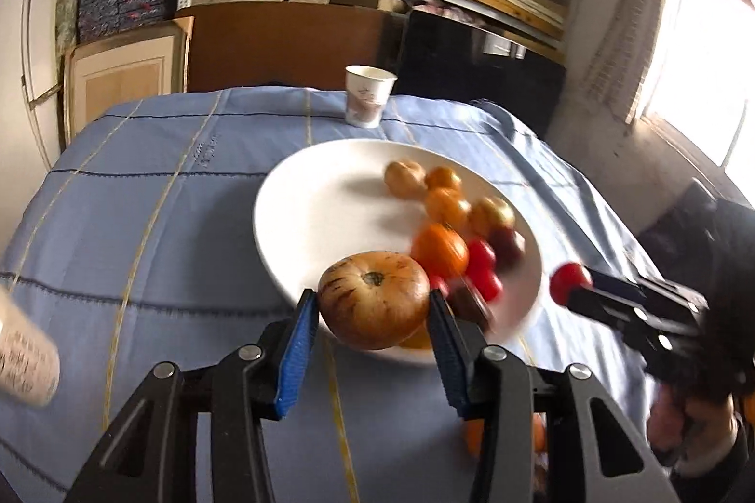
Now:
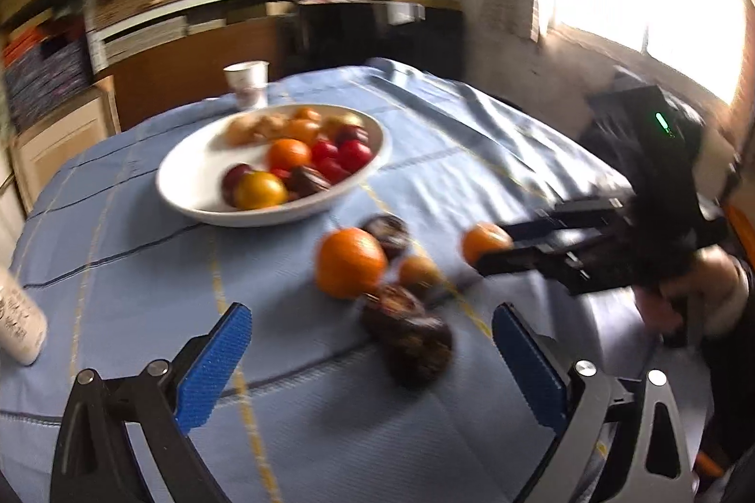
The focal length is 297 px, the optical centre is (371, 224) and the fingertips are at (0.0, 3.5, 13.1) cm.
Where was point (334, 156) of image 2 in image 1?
[494, 270]
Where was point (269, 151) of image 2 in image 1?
[415, 232]
